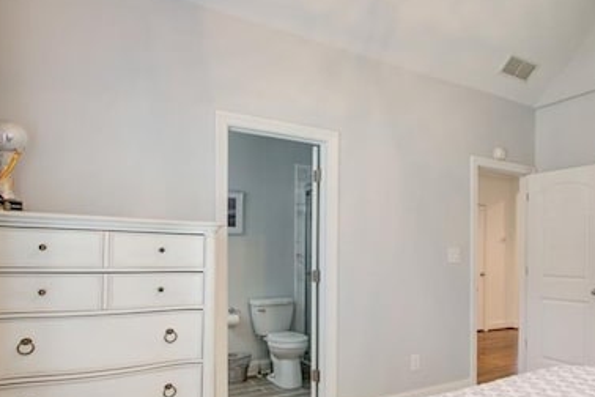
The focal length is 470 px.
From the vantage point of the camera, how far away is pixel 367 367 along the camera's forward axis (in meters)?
3.15

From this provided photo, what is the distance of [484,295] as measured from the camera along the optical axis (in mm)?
6888

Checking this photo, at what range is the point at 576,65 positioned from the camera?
12.5 feet

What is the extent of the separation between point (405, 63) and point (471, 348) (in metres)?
2.31

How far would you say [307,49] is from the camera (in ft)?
10.5

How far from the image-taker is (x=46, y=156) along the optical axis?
248cm

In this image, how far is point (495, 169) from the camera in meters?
3.94

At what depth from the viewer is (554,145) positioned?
4009 mm

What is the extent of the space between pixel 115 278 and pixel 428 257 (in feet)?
7.39

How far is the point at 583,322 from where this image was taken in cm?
331

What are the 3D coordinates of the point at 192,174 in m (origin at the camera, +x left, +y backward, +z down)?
(0.57, -2.79, -0.12)

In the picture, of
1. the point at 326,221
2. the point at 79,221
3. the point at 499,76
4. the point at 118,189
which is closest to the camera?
the point at 79,221

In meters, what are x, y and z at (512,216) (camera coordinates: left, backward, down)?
(-3.53, -7.26, 0.29)

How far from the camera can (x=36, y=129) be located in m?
2.48

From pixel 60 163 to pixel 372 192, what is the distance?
1862 millimetres

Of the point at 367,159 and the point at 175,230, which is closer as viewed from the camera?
the point at 175,230

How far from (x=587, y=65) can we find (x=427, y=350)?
2.70 meters

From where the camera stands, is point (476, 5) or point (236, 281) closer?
point (476, 5)

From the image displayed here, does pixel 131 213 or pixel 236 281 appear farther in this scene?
pixel 236 281

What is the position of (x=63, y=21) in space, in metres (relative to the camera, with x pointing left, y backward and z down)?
(1.11, -2.60, -0.85)

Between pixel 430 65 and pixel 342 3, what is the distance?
3.07 feet

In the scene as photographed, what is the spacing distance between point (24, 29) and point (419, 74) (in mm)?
2468

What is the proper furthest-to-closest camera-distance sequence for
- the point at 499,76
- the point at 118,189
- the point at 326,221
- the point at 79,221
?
1. the point at 499,76
2. the point at 326,221
3. the point at 118,189
4. the point at 79,221
